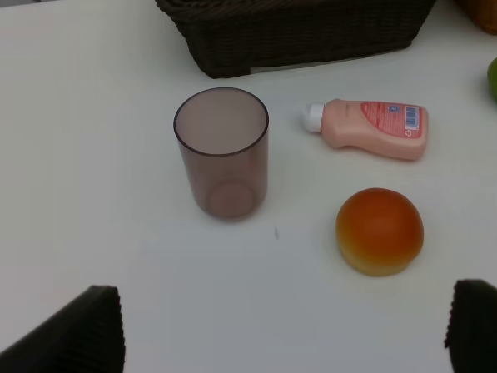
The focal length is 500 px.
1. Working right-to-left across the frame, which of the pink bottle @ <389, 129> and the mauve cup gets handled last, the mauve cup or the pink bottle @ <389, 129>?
the mauve cup
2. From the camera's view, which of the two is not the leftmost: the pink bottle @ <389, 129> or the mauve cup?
the pink bottle
